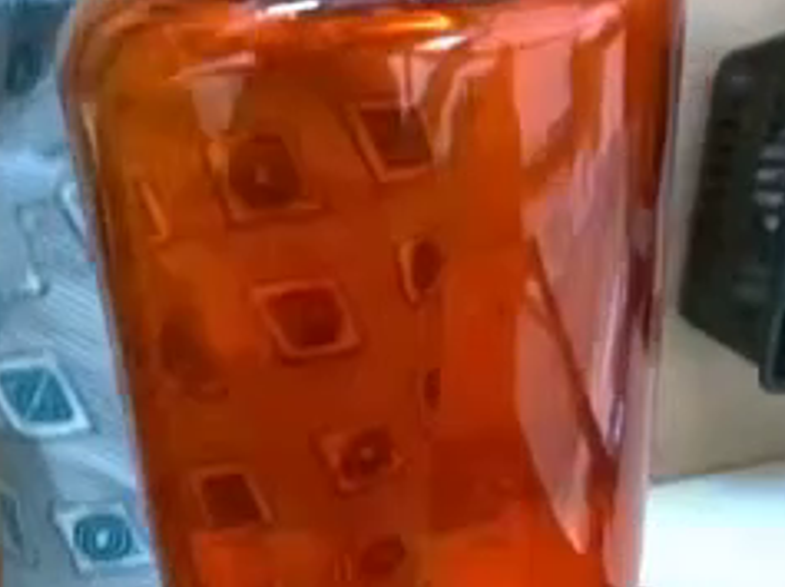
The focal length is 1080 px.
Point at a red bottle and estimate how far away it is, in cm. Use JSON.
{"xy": [375, 336], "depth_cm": 7.6}
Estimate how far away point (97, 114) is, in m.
0.075
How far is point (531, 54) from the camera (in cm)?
7.0
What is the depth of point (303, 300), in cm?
7.6
